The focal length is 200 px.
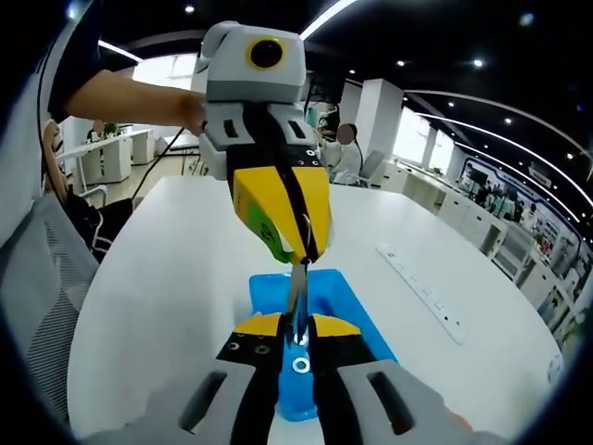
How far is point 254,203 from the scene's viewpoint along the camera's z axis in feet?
0.283

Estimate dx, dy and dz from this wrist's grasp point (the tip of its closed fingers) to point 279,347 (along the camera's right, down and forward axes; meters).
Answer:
(-0.012, -0.009, -0.051)

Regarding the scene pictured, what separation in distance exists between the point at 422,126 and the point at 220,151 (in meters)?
6.069

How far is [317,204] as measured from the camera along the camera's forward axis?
3.72 inches

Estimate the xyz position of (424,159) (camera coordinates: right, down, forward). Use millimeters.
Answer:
(3727, -1967, 4662)

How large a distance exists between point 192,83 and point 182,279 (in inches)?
175.55

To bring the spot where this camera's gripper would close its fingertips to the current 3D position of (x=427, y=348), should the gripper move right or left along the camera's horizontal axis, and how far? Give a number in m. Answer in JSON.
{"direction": "right", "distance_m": 0.191}

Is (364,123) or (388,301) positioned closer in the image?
(388,301)

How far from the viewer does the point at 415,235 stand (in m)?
0.546

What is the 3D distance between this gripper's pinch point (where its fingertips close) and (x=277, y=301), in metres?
0.128

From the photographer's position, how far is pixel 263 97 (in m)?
0.127

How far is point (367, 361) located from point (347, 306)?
176 mm

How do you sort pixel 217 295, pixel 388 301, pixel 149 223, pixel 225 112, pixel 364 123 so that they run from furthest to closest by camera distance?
pixel 364 123
pixel 149 223
pixel 388 301
pixel 217 295
pixel 225 112

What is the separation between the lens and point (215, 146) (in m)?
0.097

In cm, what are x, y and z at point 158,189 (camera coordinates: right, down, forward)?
(-42.6, -11.4, 48.2)

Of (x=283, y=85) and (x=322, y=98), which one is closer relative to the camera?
(x=283, y=85)

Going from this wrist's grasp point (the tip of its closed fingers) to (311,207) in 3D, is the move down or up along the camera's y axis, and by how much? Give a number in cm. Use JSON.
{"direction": "up", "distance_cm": 7.1}

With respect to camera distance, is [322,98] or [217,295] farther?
[322,98]

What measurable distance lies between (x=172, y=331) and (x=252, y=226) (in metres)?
0.193

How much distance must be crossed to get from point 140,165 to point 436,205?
5.723 m

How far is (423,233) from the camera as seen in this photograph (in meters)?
0.581

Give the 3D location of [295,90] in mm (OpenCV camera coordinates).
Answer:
(-3, -109, 130)

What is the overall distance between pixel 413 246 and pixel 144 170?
3.926 metres

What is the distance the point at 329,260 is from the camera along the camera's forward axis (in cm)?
36.1

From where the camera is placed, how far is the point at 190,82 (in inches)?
110.58

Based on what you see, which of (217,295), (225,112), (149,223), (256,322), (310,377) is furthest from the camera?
(149,223)

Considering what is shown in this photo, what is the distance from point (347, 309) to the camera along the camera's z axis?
22.6cm
